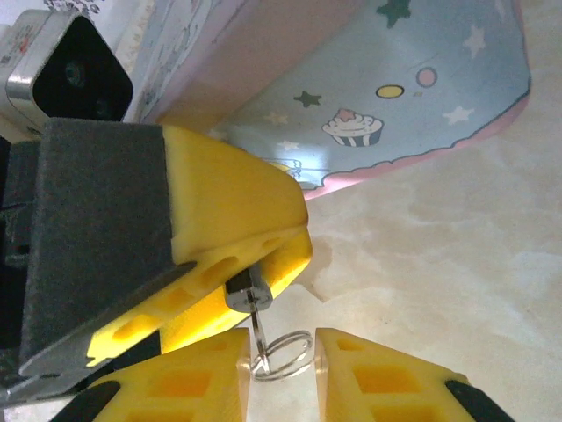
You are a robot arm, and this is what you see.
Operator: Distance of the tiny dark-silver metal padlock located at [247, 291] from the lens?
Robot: Roughly 9.8 centimetres.
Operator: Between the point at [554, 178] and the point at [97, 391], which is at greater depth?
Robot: The point at [554, 178].
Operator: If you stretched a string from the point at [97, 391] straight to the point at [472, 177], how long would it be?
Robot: Roughly 13.1 centimetres.
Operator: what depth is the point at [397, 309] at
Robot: Roughly 13.0 centimetres.
